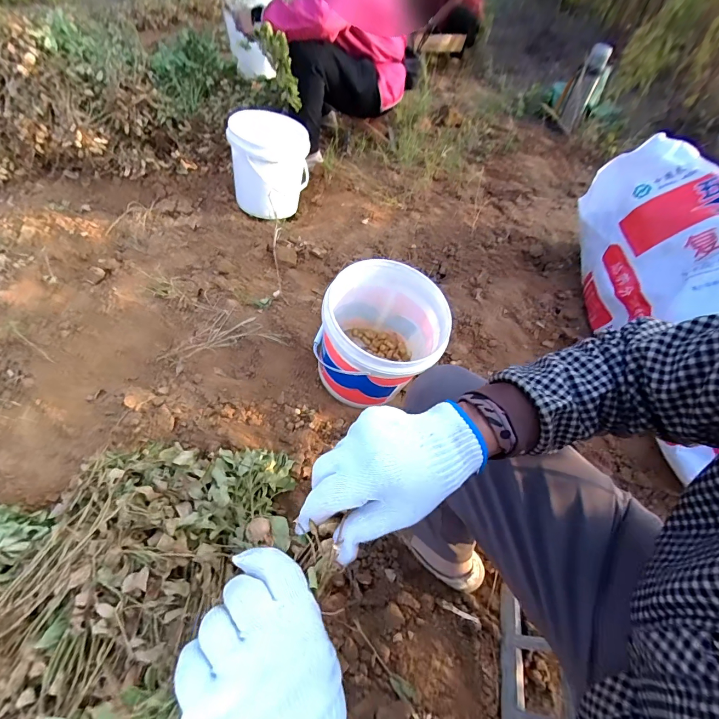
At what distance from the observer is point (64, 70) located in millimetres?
1229

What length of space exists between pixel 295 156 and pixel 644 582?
1309mm

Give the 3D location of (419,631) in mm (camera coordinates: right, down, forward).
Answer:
(102, 461, 636)

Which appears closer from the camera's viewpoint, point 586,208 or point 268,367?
point 268,367

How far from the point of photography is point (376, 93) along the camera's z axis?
4.222 feet

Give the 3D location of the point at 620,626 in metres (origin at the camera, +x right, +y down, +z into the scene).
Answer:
(0.249, 0.255, 0.359)

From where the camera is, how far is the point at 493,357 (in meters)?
0.963

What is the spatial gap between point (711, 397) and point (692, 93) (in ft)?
8.594

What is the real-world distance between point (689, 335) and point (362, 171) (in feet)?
4.263

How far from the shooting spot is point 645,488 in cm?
80.0

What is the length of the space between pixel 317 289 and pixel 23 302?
818mm

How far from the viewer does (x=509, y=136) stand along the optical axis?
174.1 cm

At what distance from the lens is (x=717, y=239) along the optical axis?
0.819m

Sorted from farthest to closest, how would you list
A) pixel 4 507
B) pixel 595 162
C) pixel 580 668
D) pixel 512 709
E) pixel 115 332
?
pixel 595 162 → pixel 115 332 → pixel 4 507 → pixel 512 709 → pixel 580 668

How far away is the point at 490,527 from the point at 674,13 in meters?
2.488

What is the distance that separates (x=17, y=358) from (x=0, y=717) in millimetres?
772

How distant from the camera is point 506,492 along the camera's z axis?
1.354 ft

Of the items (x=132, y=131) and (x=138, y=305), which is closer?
(x=138, y=305)

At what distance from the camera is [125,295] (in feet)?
3.391

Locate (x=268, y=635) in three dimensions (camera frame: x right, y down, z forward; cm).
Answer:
(-5.5, 16.5, 22.4)

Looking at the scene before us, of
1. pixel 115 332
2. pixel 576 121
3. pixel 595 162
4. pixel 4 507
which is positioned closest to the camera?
pixel 4 507

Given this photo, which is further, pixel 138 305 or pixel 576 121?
pixel 576 121

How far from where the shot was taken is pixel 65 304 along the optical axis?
1.050m
